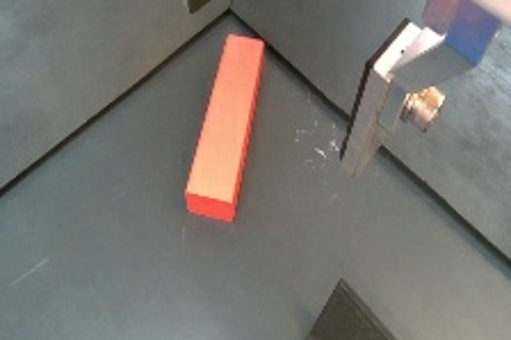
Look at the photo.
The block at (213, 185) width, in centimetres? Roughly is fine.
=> Looks like 4 cm.
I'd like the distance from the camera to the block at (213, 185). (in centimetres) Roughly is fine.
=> I'd say 29 cm.
